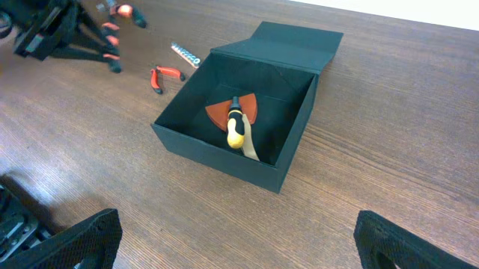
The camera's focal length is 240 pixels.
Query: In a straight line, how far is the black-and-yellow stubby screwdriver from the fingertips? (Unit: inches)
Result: around 12.0 inches
